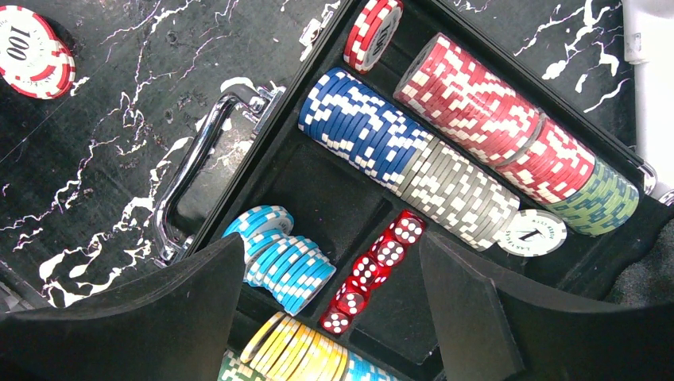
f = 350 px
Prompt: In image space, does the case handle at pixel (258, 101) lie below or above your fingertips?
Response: Above

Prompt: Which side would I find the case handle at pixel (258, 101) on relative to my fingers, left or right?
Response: Left

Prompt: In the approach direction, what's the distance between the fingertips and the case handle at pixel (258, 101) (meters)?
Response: Approximately 0.076 meters

